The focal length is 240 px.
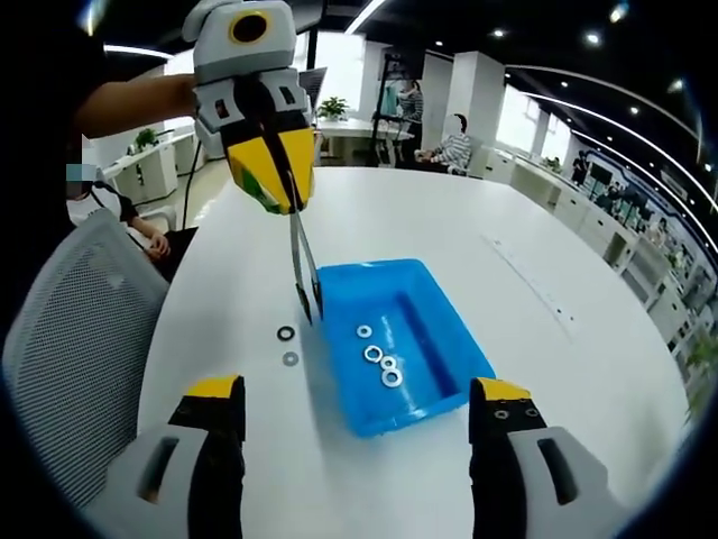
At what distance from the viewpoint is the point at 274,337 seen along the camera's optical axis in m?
0.231

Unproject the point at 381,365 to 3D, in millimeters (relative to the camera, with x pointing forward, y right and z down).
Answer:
(215, 20, 88)

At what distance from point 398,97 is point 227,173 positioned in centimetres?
266.6

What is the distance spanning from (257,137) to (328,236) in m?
0.286

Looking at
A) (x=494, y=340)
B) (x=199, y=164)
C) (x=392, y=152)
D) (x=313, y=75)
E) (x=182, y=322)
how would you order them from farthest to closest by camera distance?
(x=199, y=164) → (x=392, y=152) → (x=313, y=75) → (x=494, y=340) → (x=182, y=322)

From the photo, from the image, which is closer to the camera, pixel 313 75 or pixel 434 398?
pixel 434 398

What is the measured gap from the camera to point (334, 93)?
10.246 feet

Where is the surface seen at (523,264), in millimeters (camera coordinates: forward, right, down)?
(395, 326, -20)

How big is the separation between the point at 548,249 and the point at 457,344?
1.614 ft

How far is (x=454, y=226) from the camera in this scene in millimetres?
477

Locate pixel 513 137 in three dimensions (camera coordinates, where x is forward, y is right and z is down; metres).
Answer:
(3.598, 3.207, -2.872)

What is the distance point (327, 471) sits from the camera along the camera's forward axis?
137mm

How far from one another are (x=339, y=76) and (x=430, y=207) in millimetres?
4007

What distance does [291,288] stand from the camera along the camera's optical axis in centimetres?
28.9

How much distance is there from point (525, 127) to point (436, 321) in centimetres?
577.8

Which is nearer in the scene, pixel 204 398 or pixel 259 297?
pixel 204 398

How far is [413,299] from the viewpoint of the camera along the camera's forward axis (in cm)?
27.8

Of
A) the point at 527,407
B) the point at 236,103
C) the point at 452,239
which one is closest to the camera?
the point at 527,407

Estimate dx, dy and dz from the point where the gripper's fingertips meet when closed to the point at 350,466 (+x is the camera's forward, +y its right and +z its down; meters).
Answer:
(0.017, -0.012, 0.091)

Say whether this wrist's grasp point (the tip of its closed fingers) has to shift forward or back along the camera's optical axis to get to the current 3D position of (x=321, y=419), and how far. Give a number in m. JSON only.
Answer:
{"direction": "forward", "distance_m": 0.047}

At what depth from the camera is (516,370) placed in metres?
0.218

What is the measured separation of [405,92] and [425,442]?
212.3 centimetres

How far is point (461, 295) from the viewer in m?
0.309

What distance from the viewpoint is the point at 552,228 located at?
0.607m

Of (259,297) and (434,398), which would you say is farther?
(259,297)

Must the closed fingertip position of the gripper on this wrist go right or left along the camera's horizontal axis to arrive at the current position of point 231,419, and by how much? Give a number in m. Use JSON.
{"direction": "left", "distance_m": 0.053}

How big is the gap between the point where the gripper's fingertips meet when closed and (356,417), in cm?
3.3
